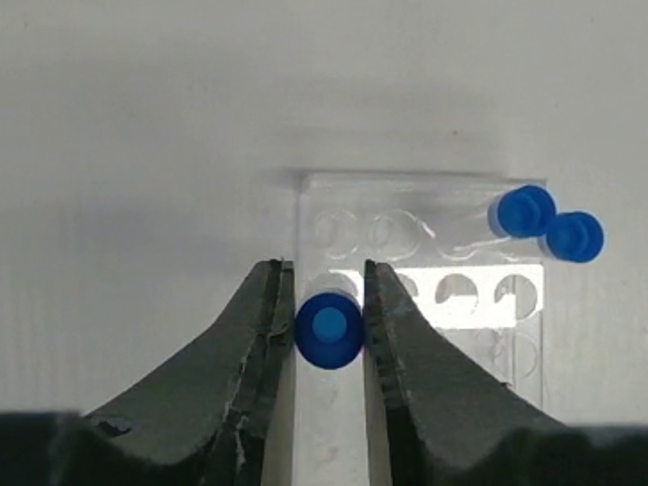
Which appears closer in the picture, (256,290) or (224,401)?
(224,401)

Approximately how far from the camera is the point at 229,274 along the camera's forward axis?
26.9 cm

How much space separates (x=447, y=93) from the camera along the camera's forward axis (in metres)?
0.27

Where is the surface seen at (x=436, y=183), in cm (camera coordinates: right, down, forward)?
(4.0, -2.1, 27.4)

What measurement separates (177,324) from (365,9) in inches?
5.04

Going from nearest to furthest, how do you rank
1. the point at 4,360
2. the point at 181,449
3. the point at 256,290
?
1. the point at 181,449
2. the point at 256,290
3. the point at 4,360

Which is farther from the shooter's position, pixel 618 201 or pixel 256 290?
pixel 618 201

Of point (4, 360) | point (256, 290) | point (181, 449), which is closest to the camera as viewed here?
point (181, 449)

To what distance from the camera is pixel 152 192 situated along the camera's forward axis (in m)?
0.27

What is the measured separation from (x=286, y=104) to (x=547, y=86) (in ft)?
0.31

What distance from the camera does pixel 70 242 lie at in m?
0.27

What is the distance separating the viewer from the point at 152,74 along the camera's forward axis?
0.27m

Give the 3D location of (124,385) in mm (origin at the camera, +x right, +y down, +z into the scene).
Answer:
(-67, 47, 267)

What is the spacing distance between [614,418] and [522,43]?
0.456 feet

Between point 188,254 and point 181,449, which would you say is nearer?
point 181,449

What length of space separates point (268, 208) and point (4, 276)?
9.1 centimetres

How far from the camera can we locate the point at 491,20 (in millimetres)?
276

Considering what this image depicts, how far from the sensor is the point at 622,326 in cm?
28.0

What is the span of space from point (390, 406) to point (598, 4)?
0.24 metres

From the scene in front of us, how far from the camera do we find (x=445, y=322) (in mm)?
274

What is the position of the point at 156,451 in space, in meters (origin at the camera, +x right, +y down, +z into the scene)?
(-0.014, 0.017, 0.066)

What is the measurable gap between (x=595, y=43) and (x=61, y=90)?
192 mm

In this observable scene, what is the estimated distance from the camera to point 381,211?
0.895 ft
